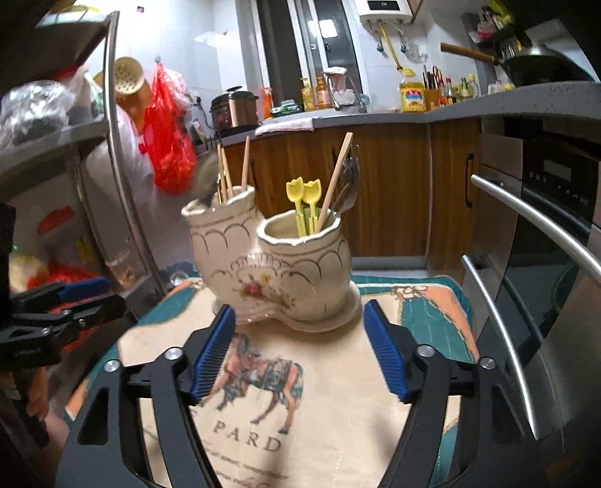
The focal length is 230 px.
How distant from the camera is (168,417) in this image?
0.134ft

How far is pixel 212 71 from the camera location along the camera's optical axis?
116.6 centimetres

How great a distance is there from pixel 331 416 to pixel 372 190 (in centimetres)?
98.3

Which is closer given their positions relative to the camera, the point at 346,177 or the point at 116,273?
the point at 346,177

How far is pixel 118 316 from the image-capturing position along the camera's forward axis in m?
0.123

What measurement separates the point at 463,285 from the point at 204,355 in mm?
727

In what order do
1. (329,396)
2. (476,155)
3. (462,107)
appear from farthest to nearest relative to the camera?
(476,155)
(462,107)
(329,396)

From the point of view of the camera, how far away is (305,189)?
24.4 centimetres

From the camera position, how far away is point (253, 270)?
21.9 centimetres

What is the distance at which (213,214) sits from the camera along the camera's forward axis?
0.199m

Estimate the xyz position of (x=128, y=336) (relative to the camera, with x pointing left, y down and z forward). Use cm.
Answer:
(25.4, 13.0, 25.3)

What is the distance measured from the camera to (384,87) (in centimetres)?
115.2

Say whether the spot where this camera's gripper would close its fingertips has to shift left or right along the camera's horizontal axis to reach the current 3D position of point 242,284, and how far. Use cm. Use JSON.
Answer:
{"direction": "left", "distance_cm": 6.0}

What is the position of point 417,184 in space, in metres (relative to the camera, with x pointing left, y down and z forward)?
(-0.528, -0.291, 0.923)

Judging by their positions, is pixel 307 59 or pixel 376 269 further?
pixel 307 59

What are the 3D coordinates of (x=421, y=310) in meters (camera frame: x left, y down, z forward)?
(-0.140, 0.072, 0.237)

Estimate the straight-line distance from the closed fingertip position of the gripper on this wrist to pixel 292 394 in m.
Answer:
0.106

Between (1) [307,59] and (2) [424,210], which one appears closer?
(2) [424,210]

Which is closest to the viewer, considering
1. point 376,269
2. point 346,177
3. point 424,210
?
point 346,177

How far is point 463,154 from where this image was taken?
19.56 inches

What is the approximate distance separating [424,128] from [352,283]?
895mm

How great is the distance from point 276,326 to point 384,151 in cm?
91.0

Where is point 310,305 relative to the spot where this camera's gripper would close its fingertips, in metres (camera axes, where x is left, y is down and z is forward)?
(-0.008, 0.017, 0.085)

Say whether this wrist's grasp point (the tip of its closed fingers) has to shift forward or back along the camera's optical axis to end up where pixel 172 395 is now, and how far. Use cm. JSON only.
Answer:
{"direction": "back", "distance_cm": 8.0}

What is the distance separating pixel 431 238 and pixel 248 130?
3.611 ft

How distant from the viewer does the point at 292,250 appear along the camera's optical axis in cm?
19.3

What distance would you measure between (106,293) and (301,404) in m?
0.211
